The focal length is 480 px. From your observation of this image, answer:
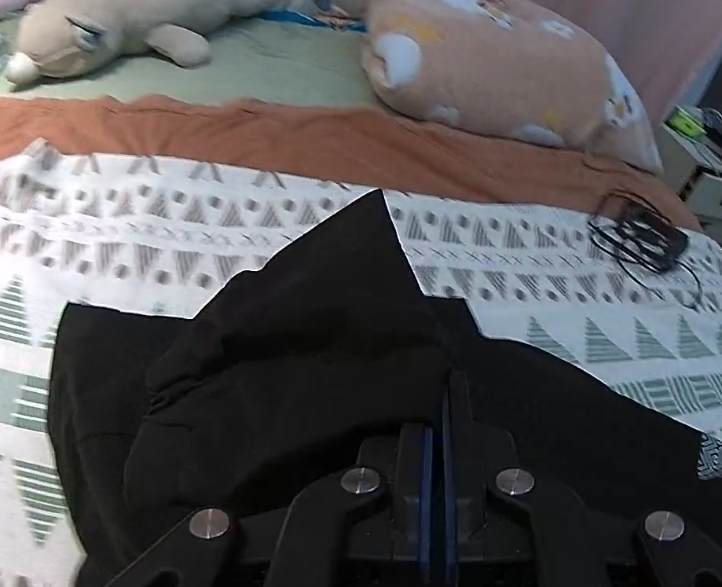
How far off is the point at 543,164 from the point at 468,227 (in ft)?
0.858

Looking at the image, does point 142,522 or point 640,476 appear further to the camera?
point 640,476

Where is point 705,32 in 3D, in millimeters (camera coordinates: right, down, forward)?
(1028, -798, 1037)

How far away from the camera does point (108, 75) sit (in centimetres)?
70.4

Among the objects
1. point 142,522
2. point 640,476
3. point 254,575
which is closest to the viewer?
point 254,575

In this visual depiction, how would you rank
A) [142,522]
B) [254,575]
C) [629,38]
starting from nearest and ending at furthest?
[254,575] → [142,522] → [629,38]

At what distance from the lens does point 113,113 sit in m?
0.593

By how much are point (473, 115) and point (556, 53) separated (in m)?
0.215

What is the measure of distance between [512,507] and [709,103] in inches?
80.50

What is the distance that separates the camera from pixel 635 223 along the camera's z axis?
66.9 centimetres

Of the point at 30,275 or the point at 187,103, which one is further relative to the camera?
the point at 187,103

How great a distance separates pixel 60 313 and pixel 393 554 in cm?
42.8

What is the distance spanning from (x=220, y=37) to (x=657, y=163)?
3.162ft

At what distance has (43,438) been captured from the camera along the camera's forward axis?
311 mm

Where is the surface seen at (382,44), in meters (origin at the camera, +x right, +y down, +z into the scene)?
(0.026, -0.428, 0.757)

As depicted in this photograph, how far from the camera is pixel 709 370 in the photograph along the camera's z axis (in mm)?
498

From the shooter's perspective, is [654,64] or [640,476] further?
[654,64]

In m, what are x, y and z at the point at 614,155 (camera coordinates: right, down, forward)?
(0.483, -0.264, 0.812)

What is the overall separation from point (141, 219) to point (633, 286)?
613 millimetres

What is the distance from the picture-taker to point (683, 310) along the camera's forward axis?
1.858 ft

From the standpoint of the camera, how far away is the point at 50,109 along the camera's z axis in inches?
23.05

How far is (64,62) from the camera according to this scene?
2.100ft

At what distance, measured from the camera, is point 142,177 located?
0.509m
